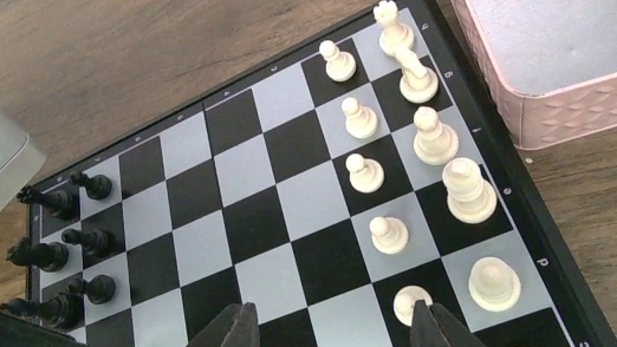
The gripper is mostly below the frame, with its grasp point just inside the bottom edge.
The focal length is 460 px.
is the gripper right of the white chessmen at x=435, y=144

no

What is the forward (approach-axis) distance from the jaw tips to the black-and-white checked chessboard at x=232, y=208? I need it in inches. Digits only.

5.3

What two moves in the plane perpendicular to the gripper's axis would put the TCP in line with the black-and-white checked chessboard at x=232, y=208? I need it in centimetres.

5.2 left, then 4.9 down

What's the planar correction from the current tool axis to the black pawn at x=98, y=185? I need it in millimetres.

138 left, then 53 down

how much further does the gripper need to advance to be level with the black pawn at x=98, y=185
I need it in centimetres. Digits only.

16.6

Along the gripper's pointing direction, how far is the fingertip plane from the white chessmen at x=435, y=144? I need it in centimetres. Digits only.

11.0

